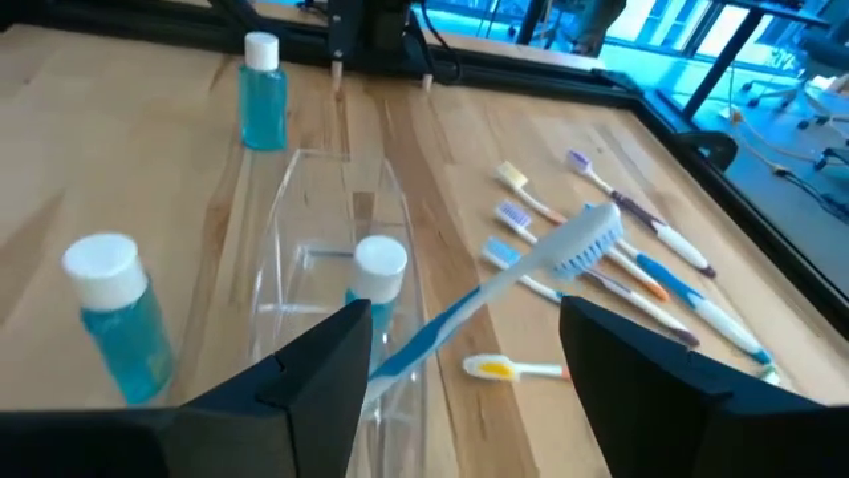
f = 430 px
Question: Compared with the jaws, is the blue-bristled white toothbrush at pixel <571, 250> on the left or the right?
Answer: I'd say right.

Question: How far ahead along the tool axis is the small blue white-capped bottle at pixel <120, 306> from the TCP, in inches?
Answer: About 1.9 inches.

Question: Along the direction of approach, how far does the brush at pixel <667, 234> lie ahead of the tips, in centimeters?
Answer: 27.9 centimeters in the pointing direction.

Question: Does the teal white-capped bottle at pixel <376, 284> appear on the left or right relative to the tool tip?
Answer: From what I can see, left.

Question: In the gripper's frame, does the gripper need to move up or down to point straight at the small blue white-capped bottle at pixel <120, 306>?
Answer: Shift down.

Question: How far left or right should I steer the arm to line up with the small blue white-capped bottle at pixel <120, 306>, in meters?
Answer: 0.131 meters to the left or so.

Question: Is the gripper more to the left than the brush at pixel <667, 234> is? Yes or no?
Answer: Yes.

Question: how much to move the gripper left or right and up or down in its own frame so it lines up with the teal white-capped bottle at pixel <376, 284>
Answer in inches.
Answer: Shift 1.4 inches to the left and 1.0 inches down.

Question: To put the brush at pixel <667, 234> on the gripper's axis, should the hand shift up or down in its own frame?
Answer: In the gripper's own frame, the vertical direction toward the brush at pixel <667, 234> is down.

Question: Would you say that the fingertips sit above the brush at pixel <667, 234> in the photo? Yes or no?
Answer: No.

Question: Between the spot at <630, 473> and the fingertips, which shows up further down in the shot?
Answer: The spot at <630, 473> is further down in the shot.

